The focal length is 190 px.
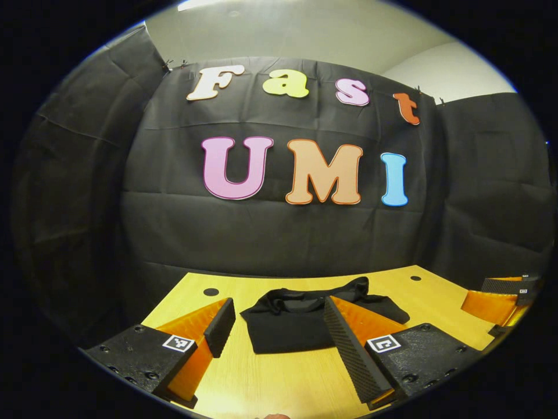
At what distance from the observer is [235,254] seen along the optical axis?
695 mm

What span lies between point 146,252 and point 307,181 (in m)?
0.799

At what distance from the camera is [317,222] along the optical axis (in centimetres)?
71.9

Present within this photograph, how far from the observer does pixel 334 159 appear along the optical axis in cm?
70.8

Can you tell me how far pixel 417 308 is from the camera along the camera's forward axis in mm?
366

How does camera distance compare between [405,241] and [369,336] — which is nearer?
[369,336]

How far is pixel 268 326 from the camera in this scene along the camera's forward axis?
33.6 cm

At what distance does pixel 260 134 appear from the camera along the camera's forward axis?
68.8 centimetres

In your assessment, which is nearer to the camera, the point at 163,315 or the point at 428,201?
the point at 163,315

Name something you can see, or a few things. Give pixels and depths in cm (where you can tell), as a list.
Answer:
- black garment (288, 326): 33.3 cm
- wooden table (282, 378)

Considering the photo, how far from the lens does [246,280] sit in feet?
1.955

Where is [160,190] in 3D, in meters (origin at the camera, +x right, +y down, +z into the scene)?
(-0.511, -0.097, 0.673)

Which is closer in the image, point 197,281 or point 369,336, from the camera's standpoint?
point 369,336

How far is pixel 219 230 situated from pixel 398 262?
0.865 m

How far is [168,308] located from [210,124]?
79.4 cm

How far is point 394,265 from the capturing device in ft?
2.471

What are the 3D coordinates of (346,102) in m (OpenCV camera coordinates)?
(0.326, -0.596, 0.709)

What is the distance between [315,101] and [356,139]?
0.276 meters
